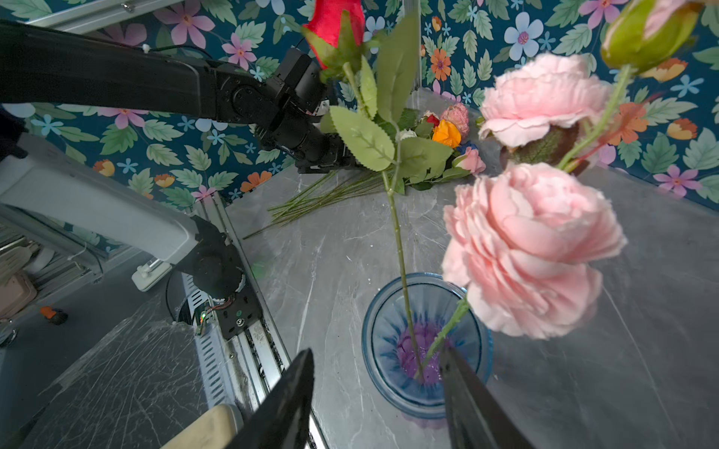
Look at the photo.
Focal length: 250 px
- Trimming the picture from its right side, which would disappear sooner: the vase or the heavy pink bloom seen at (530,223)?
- The heavy pink bloom
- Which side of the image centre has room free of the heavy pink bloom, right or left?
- Left
